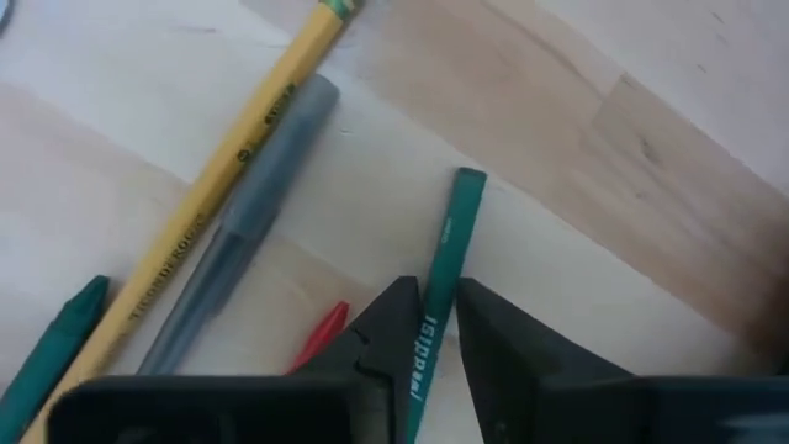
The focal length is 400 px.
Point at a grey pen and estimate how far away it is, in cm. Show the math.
Pixel: (234, 271)
Endpoints: (221, 220), (262, 241)
Size in the image = √((262 − 221)² + (241 − 220)²) = 46 px
Physical size ≈ 1.1 cm
Distance = focal length × physical size / size in the image = 400 × 1.1 / 46 = 9.6 cm
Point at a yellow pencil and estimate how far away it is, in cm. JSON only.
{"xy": [234, 160], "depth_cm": 9.1}
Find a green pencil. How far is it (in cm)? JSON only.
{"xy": [446, 241], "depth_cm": 10.1}
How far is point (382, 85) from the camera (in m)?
0.095
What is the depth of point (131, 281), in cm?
9.1
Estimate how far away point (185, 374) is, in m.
0.098
